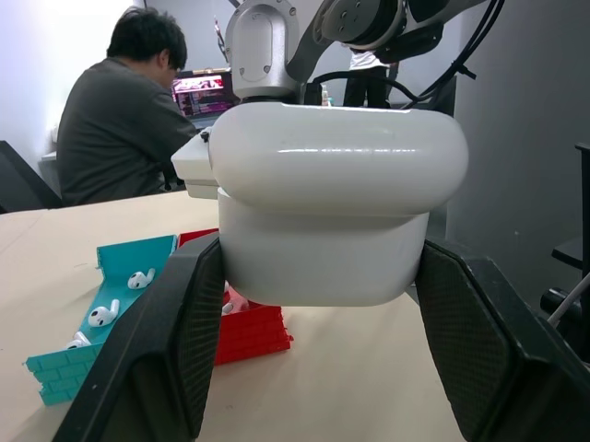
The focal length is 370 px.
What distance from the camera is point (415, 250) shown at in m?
0.09

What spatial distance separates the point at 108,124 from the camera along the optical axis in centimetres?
88.9

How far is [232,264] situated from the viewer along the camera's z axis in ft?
0.29

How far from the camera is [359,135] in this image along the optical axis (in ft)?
0.23

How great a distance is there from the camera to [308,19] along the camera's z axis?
0.28 m

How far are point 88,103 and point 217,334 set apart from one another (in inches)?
38.80

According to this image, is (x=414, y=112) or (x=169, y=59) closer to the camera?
(x=414, y=112)

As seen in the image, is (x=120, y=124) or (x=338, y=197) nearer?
(x=338, y=197)

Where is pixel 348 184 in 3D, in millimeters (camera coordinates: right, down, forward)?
(10, -7, 71)

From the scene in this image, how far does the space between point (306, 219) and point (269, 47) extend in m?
0.24

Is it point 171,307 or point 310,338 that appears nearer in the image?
point 171,307

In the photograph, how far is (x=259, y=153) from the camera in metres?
0.07

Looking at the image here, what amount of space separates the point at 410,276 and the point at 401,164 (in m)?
0.03

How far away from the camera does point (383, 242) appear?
8.2 centimetres

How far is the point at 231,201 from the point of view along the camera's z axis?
8.2cm

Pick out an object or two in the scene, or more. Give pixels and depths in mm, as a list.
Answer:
- white case [336, 207]: 74 mm
- seated person [121, 121]: 892 mm

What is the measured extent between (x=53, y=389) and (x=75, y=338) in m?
0.05

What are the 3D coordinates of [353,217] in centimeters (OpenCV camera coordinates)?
(1.3, -0.1, 8.0)
